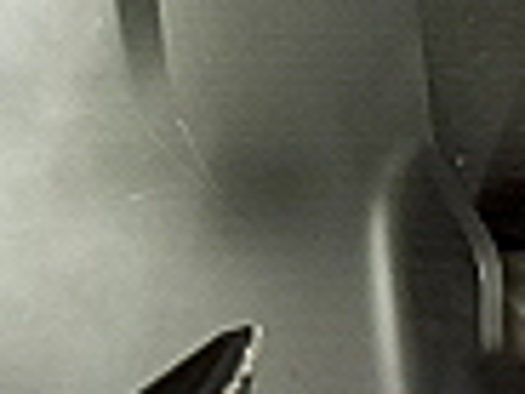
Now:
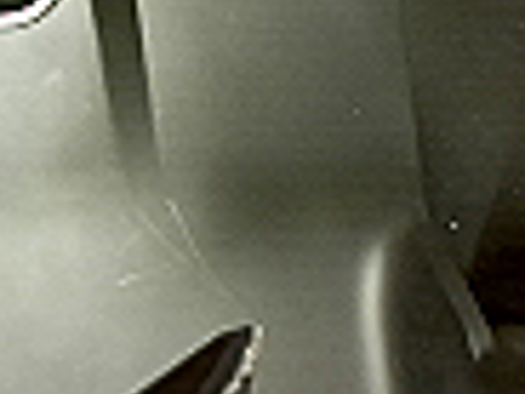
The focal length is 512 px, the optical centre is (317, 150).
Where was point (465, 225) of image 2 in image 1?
[470, 163]
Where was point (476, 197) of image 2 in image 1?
[483, 133]
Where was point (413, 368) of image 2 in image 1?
[420, 290]
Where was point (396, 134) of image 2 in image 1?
[405, 62]
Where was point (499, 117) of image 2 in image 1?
[507, 54]
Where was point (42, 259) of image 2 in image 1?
[56, 175]
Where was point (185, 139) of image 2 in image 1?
[196, 61]
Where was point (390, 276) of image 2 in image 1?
[398, 202]
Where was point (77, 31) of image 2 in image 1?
out of view
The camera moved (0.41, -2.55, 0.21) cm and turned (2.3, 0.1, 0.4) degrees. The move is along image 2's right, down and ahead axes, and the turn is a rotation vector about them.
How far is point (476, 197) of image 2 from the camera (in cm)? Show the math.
Same point in image 1: (483, 133)
Lens distortion: small
Without the rotation = (483, 133) rotated by (-2.3, -0.1, -0.4) degrees = (482, 152)
Parallax in y = 152 − 197 = -45 px
Pixels from centre = 152 − 150 = 2 px
Depth = (focal length × move down − pixels from centre × move ahead) / parallax = (512 × (-2.55) − 2 × 0.21) / (-45) = (-1305.6 − 0.42) / (-45) = -1306.02 / (-45) = 29.0 cm
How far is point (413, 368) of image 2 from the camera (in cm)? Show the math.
Same point in image 1: (420, 290)
Lens distortion: small
Without the rotation = (420, 290) rotated by (-2.3, -0.1, -0.4) degrees = (421, 312)
Parallax in y = 312 − 368 = -56 px
Pixels from centre = 312 − 150 = 162 px
Depth = (focal length × move down − pixels from centre × move ahead) / parallax = (512 × (-2.55) − 162 × 0.21) / (-56) = (-1305.6 − 34.02) / (-56) = -1339.62 / (-56) = 23.9 cm
